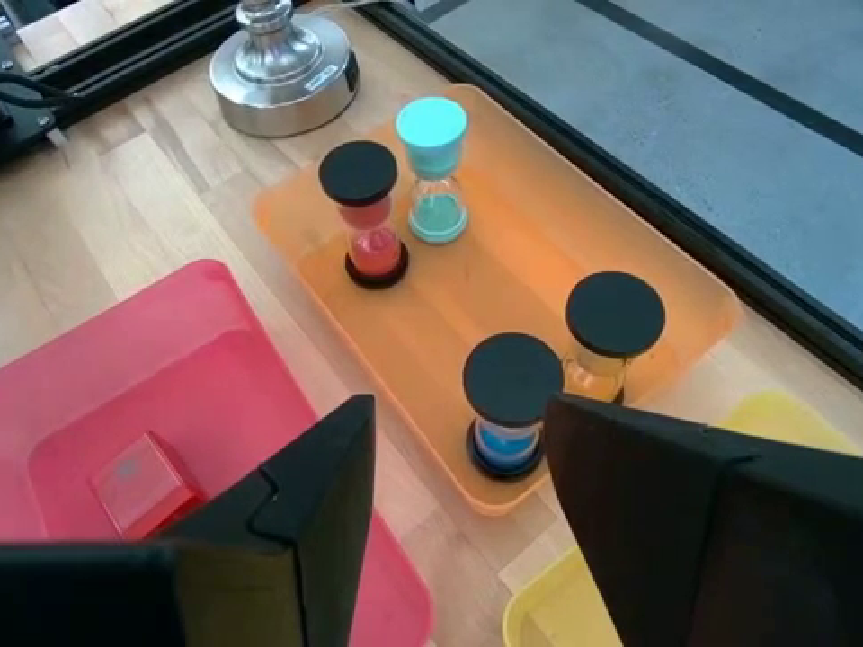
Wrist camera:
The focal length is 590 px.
How big is the gap between the gripper tips and the orange tray at <667, 270>? Use centimeters. Round it. Just the number. 34
How big is the gap between the gripper tips and the red tray at <54, 414>? Use centimeters. Round it. Just the number. 37
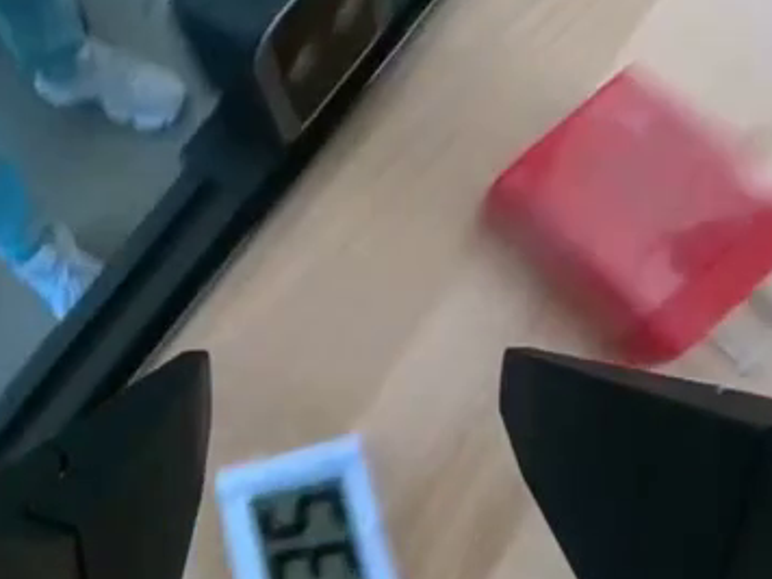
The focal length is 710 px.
How big is the gap between the gripper tips and the red block? Use centimeters. Round it. Just the number. 9
How big is the gap between the gripper tips and the display? Use centimeters. Round it. Just the number. 7
